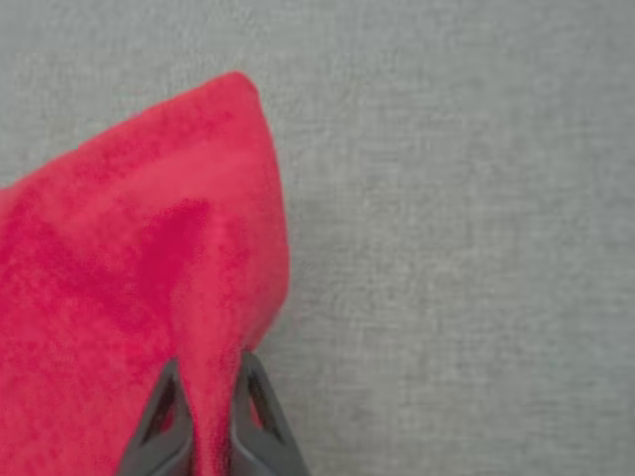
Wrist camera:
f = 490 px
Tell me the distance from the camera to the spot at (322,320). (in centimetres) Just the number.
15.5
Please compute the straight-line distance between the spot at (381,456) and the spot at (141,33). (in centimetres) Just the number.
22.4
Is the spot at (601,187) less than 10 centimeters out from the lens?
no
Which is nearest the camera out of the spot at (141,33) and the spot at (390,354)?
spot at (390,354)
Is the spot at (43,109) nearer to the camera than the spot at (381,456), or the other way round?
spot at (381,456)
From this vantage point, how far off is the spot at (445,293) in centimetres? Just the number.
15.9
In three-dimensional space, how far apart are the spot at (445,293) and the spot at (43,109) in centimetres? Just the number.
19.6
